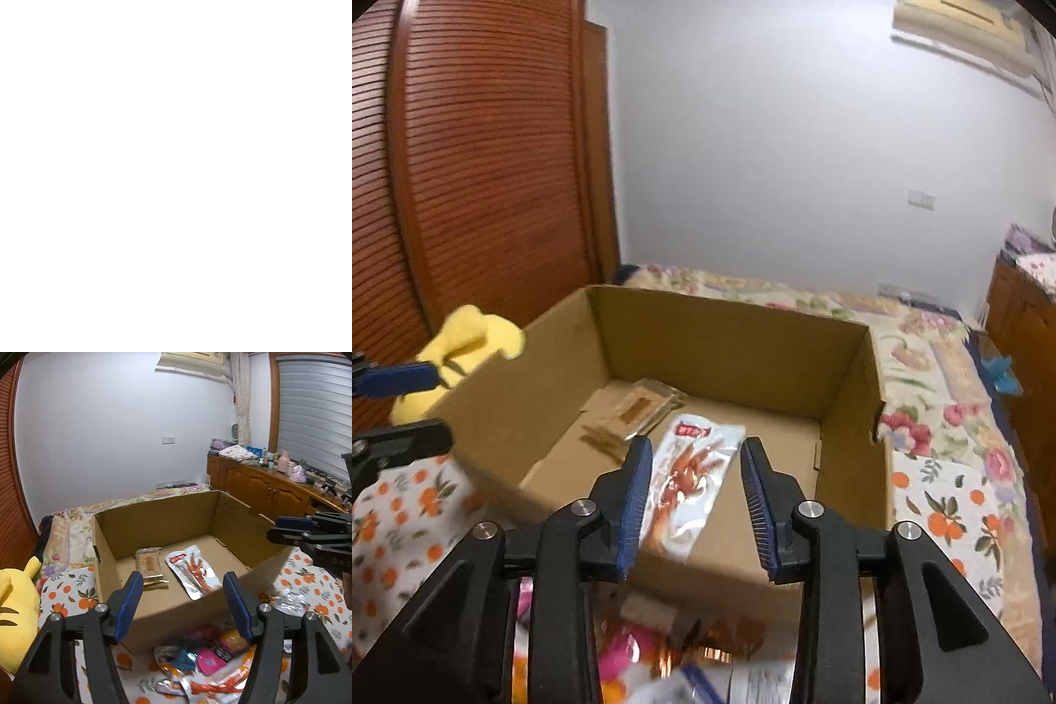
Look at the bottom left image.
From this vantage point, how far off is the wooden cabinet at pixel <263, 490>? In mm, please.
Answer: 1463 mm
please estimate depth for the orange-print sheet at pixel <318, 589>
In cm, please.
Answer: 26.3 cm
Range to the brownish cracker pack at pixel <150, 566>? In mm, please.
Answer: 329 mm
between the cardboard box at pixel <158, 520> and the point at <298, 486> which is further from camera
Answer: the point at <298, 486>
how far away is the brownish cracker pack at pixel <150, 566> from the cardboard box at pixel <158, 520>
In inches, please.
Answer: 4.1 in
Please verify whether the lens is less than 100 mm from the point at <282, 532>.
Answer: no
